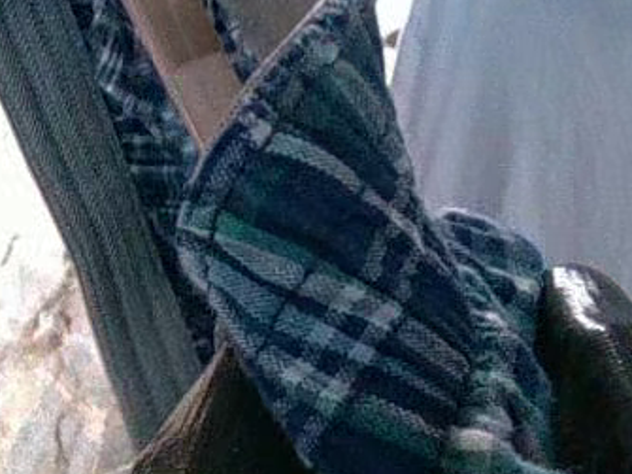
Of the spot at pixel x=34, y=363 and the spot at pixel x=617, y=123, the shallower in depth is the spot at pixel x=617, y=123.
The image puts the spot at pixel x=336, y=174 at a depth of 6.5 centimetres.
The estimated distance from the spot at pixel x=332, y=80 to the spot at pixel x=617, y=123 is 19.8 centimetres.
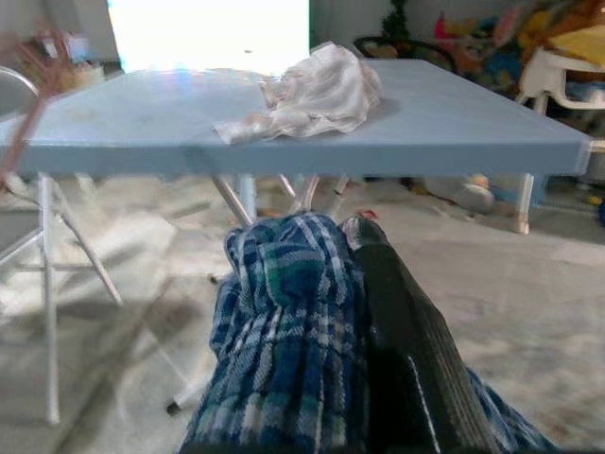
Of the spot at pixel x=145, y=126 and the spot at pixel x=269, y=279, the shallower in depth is the spot at pixel x=269, y=279.
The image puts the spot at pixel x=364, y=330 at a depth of 6.6 centimetres.
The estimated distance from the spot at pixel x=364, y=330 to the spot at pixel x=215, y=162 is 43.4 centimetres.
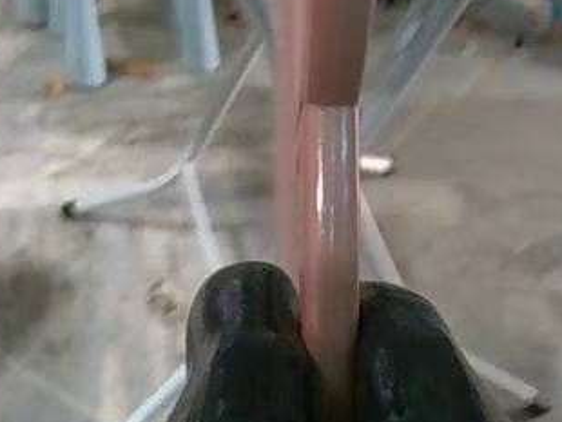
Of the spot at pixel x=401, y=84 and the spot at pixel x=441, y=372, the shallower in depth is the spot at pixel x=441, y=372.
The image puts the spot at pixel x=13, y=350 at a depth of 102.2 centimetres.
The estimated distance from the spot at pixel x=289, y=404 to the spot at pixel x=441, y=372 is 1.5 centimetres.
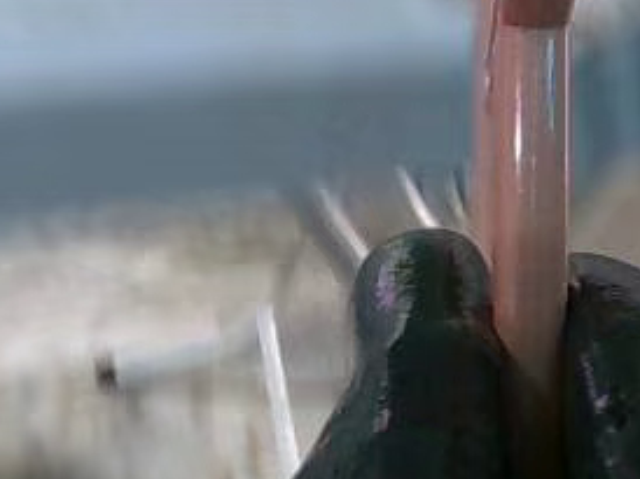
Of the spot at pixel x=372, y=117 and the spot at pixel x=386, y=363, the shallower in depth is the spot at pixel x=386, y=363.
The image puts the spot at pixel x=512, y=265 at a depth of 7.8 centimetres.
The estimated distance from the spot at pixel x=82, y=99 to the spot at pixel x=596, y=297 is 18.1 centimetres.
